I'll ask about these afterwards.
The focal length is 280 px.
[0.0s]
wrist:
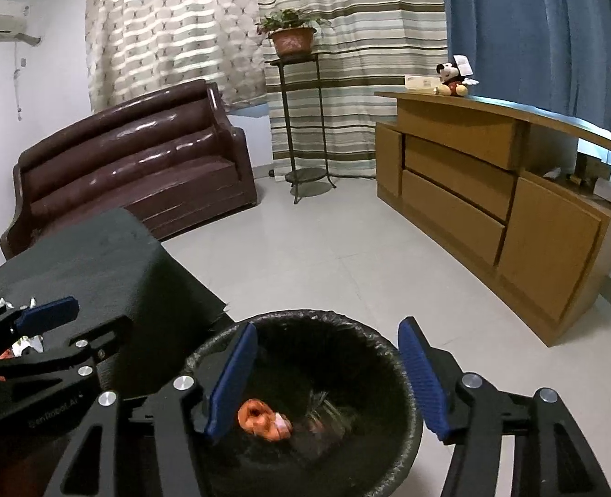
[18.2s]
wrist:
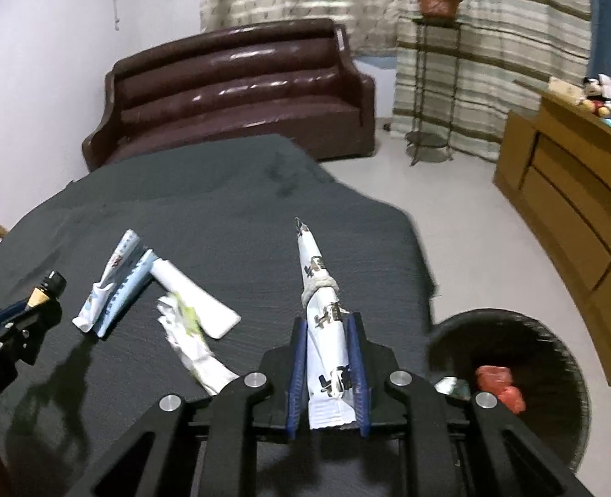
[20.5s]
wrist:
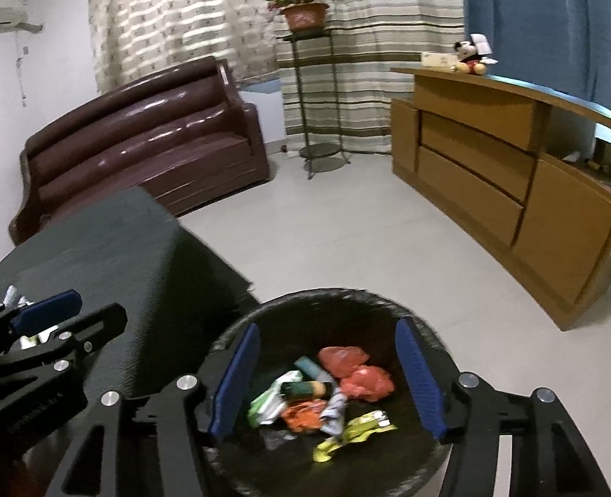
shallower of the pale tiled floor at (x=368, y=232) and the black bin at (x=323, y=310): the black bin
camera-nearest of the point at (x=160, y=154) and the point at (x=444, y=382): the point at (x=444, y=382)
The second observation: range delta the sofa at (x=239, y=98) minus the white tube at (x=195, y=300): 152.9 centimeters
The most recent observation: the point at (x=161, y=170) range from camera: 146.9 centimeters
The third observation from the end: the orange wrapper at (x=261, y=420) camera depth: 26.3 centimeters
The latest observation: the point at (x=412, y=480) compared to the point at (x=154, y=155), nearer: the point at (x=412, y=480)
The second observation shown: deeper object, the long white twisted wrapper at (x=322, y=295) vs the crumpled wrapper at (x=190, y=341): the crumpled wrapper
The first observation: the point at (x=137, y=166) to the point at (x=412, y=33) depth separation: 40.6 centimeters
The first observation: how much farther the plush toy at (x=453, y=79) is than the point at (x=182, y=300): 63.9 centimeters
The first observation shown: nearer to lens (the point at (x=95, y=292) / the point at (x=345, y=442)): the point at (x=95, y=292)
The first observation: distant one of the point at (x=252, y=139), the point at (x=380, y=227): the point at (x=252, y=139)
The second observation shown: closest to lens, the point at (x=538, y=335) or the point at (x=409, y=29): the point at (x=538, y=335)
